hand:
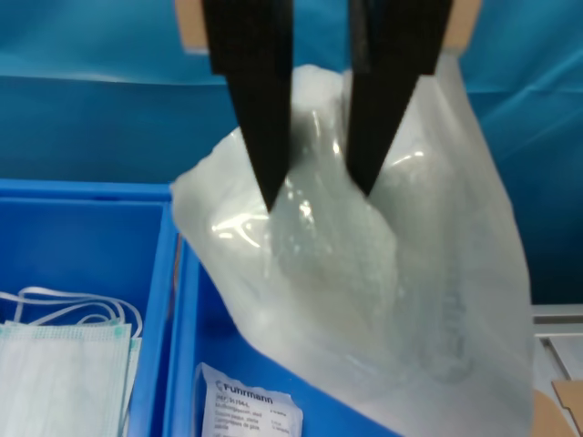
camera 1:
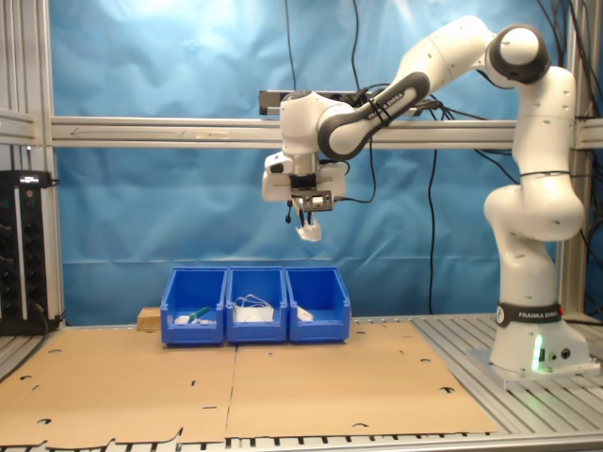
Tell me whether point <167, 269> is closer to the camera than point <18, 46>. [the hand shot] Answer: Yep
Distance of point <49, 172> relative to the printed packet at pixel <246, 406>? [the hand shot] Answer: 29.4 centimeters
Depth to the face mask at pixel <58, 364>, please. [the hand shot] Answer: 36.7 centimeters
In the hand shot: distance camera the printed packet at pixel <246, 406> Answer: 33.1 centimeters
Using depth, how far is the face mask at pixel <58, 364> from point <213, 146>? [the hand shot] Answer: 21.7 centimeters
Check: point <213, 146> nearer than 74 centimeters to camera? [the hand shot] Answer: Yep
